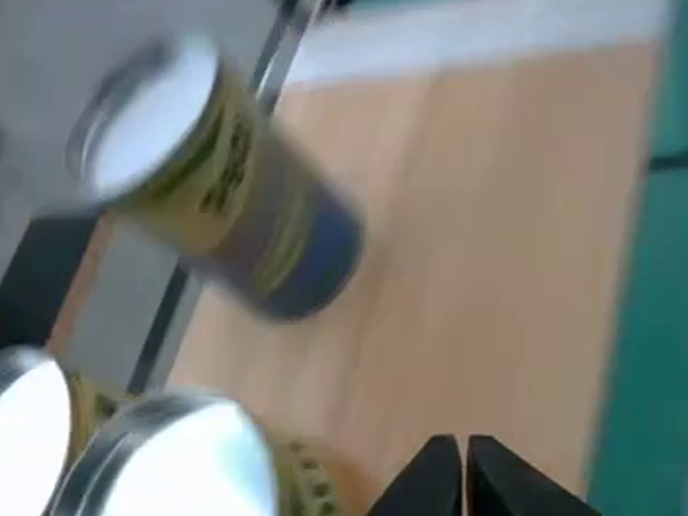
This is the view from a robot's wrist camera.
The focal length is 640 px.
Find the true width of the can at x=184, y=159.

2.1 in.

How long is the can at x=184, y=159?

4.5 in.

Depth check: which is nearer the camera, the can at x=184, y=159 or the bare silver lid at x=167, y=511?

The bare silver lid.

